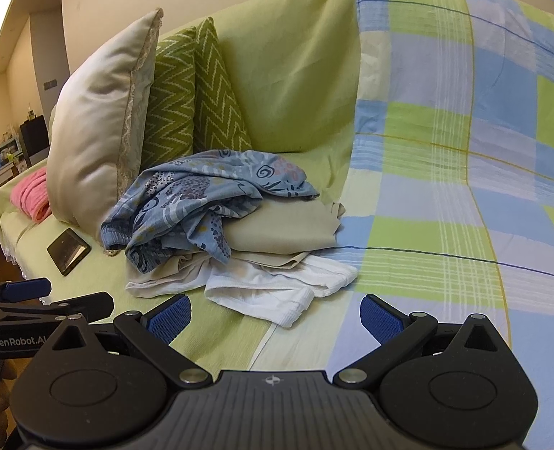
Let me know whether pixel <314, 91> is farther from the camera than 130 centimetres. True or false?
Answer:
False.
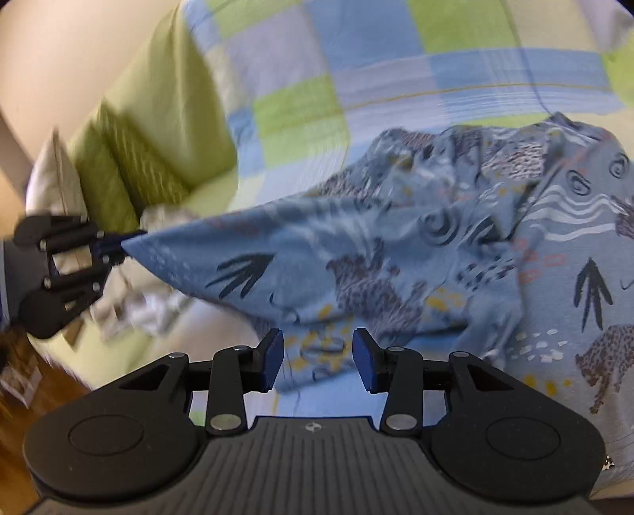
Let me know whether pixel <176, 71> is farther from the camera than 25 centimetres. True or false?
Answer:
True.
